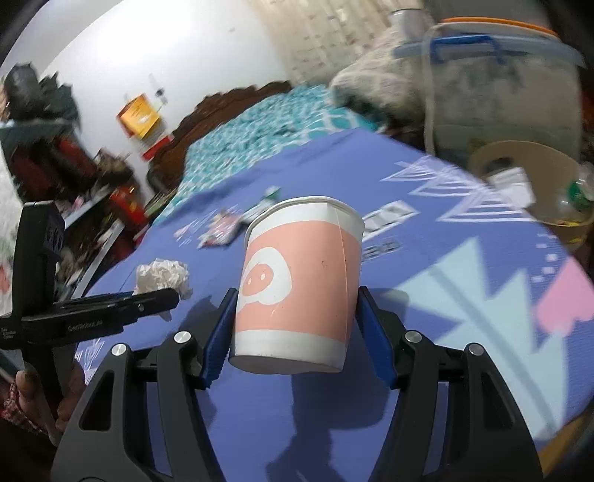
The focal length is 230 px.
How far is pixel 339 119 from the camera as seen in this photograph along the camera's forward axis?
0.678 metres

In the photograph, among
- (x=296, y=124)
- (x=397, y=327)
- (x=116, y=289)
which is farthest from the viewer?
(x=296, y=124)

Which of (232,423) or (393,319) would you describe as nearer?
(393,319)

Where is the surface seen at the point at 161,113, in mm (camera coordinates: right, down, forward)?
(-1378, -1262, 1767)

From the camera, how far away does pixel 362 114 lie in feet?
2.230

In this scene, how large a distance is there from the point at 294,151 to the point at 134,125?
2.144 metres

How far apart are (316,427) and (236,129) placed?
2.080 m

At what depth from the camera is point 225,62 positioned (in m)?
1.771

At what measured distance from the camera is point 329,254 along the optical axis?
0.334 ft

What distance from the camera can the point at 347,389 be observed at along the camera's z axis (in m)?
0.115

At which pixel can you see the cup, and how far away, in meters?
[297, 281], 0.094 meters

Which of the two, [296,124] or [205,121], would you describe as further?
[205,121]

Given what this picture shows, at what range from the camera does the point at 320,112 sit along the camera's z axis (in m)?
0.807

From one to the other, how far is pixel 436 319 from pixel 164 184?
8.065ft

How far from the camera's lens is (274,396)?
12.8 cm

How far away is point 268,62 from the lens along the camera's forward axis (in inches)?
75.51

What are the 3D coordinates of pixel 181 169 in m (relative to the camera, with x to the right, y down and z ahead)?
(-1.166, -0.689, 2.023)

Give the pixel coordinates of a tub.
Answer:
(501, 92)

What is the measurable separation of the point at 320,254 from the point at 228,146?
1.721 m
